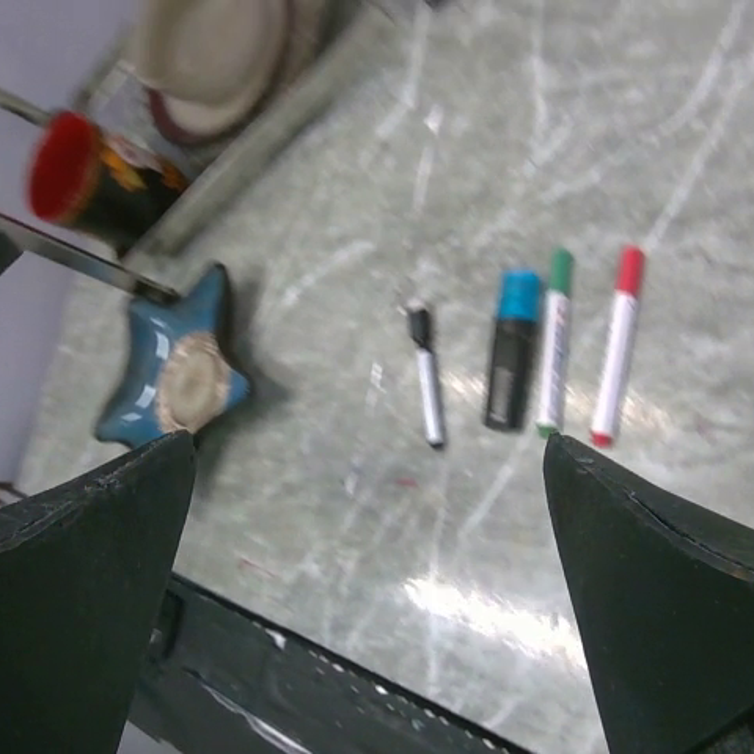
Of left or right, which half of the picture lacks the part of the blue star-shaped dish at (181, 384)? right
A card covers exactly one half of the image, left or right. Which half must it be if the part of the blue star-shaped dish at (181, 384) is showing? right
